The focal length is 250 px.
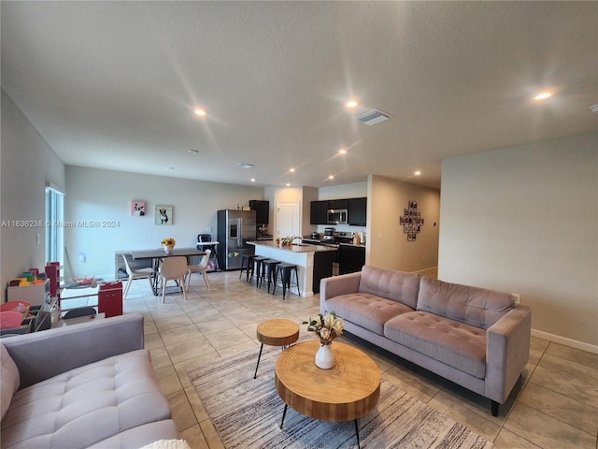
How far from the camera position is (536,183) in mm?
3393

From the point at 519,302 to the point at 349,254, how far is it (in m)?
3.51

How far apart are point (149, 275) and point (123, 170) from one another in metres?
2.96

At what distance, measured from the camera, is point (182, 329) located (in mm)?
3439

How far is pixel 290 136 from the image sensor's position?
332 cm

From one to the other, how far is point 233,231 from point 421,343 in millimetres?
5919

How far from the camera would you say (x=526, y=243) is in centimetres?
347

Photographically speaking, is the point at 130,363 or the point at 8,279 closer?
the point at 130,363

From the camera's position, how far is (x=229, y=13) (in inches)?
53.9

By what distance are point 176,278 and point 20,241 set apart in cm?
223

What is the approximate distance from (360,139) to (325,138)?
0.47m

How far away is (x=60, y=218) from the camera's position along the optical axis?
17.4ft

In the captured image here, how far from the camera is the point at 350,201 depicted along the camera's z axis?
22.7 ft

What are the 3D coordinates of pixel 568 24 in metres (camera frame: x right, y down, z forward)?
(1.49, -1.11, 1.40)

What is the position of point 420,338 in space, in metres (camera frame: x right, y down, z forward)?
(1.14, 1.06, 2.36)

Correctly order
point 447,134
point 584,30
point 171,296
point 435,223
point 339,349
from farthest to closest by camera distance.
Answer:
point 435,223 → point 171,296 → point 447,134 → point 339,349 → point 584,30

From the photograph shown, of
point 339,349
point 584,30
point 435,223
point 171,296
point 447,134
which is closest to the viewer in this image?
point 584,30

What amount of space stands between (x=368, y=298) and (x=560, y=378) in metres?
1.95

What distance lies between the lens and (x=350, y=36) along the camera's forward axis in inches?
59.9

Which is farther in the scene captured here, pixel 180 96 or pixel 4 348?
pixel 180 96

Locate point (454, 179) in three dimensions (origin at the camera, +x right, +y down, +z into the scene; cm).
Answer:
(258, -75, 419)

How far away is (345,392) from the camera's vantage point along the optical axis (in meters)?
1.63
